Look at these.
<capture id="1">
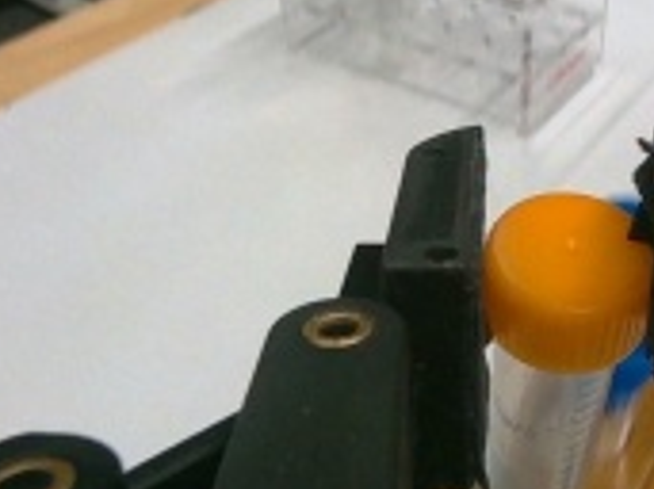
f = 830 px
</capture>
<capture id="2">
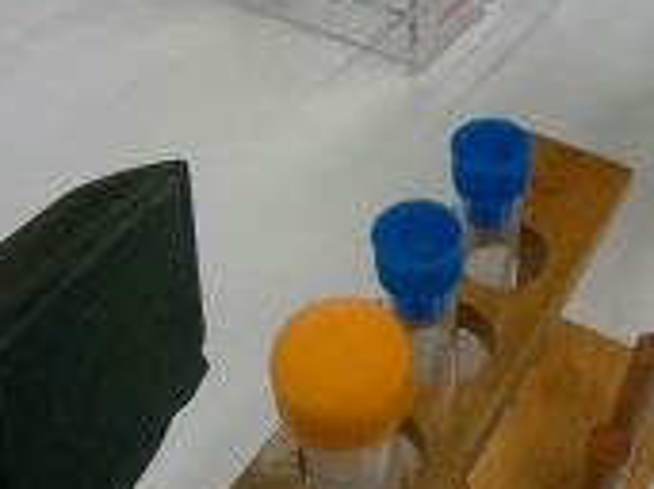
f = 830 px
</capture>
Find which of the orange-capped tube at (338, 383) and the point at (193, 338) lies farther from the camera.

the orange-capped tube at (338, 383)

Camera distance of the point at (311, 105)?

37.6 cm

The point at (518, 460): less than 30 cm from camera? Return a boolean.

true

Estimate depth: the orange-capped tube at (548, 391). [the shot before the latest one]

10.2 cm

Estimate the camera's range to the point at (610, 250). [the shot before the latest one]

8.9 cm

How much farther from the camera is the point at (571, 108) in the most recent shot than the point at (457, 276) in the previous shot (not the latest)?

29.2 cm

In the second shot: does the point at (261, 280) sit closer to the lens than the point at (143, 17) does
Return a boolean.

true

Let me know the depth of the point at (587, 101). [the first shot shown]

40.0 cm

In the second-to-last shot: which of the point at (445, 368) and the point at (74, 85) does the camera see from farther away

the point at (74, 85)

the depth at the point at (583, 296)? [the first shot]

8.6 cm

